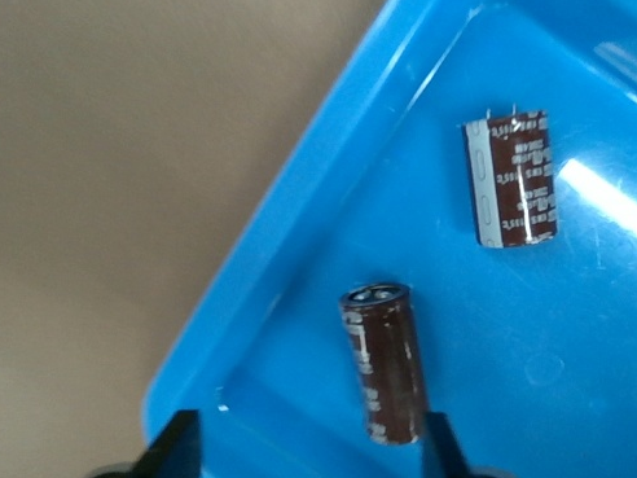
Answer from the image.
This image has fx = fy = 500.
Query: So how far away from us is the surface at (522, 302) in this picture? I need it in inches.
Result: Approximately 8.1in
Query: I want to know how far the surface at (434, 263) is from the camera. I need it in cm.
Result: Approximately 20.9cm
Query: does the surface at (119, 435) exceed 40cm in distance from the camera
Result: No
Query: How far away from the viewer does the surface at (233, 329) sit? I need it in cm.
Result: Approximately 20.4cm
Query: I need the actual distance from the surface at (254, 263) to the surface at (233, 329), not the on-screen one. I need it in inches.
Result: Approximately 1.4in
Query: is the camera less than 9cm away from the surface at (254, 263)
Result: No
